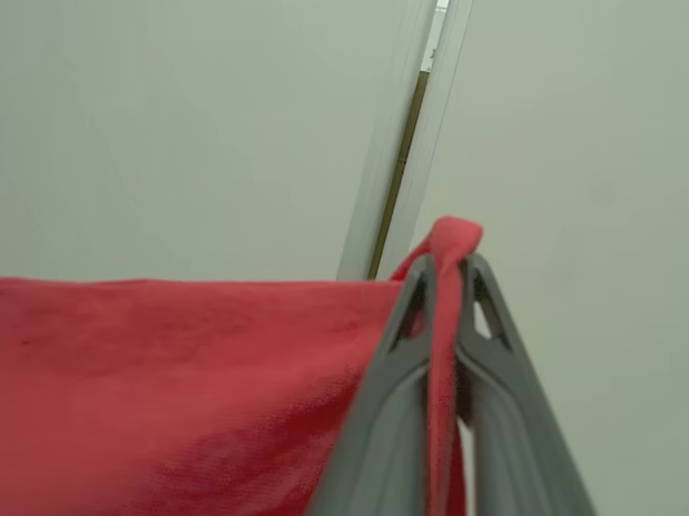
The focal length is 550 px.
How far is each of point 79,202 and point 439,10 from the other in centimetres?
56.6

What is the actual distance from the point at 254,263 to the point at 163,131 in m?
0.230

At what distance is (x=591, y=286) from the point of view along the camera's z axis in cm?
61.2

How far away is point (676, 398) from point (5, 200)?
36.85 inches

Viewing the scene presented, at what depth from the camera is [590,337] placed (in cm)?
61.0

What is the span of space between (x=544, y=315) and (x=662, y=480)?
0.732 feet

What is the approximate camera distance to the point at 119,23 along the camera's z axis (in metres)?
0.825

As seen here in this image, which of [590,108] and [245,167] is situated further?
[245,167]

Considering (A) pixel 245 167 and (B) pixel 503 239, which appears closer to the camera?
(B) pixel 503 239

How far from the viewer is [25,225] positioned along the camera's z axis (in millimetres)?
851

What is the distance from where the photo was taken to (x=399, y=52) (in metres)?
0.703

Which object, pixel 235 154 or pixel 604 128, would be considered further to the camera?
pixel 235 154

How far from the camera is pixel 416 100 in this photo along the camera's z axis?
27.83 inches

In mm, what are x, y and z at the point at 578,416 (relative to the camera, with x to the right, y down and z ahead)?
(269, 184, 608)

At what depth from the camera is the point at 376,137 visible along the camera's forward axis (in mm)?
711

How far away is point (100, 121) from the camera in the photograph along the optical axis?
2.709 feet

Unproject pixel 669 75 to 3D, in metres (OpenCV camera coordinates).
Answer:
(0.389, -0.220, 0.594)

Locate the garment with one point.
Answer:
[53,426]
